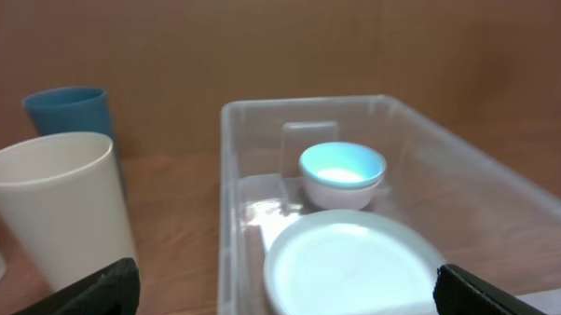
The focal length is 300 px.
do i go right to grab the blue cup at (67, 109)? nope
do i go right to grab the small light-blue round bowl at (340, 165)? yep
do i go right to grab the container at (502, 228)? yep
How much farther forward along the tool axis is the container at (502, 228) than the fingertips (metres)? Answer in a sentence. Along the gripper's pointing direction, the container at (502, 228) lies ahead of the fingertips by 0.177m.
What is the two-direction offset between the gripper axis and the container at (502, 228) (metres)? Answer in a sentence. The alignment correction needed for the container at (502, 228) in gripper coordinates is 0.218m to the right and 0.118m down.
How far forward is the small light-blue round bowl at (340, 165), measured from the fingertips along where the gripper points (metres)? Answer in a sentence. The fingertips would come level with the small light-blue round bowl at (340, 165) after a forward move of 0.366m.
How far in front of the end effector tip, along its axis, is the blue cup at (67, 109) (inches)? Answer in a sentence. To be level with the blue cup at (67, 109), the gripper must still advance 10.7in.
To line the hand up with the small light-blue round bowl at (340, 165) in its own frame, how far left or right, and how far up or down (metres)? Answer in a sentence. The sideways and vertical offset from the gripper's axis to the small light-blue round bowl at (340, 165) is 0.082m to the right and 0.137m down.
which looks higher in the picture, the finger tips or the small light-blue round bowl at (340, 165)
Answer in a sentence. The small light-blue round bowl at (340, 165) is higher in the picture.
